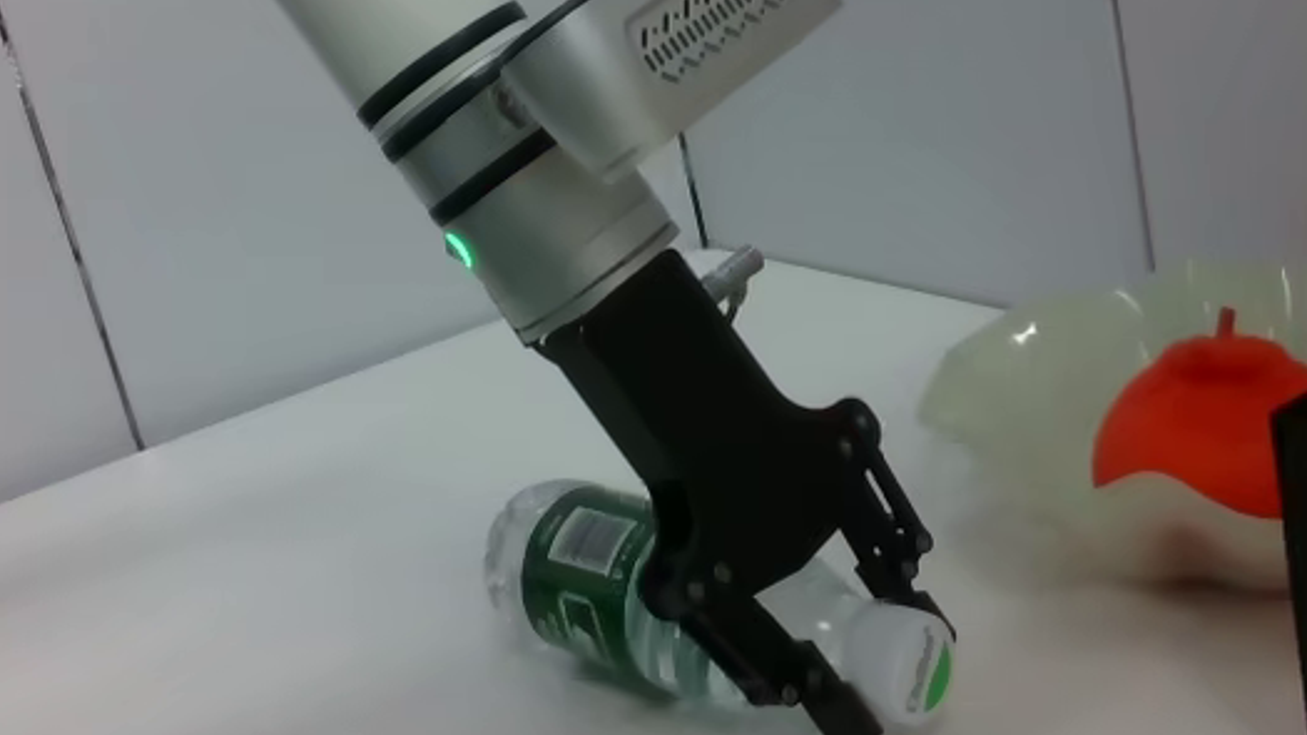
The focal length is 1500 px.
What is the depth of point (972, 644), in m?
0.502
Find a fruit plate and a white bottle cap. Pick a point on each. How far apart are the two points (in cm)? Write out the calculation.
Fruit plate: pixel (1026, 389), depth ≈ 60.1 cm
White bottle cap: pixel (899, 649), depth ≈ 43.7 cm
Difference across the image ≈ 10.3 cm
Depth difference = 60.1 − 43.7 = 16.4 cm
Straight-line distance = √(difference across the image² + depth difference²) = √(10.3² + 16.4²) = 19.4 cm
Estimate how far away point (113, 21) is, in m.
0.881
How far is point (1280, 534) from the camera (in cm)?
44.6
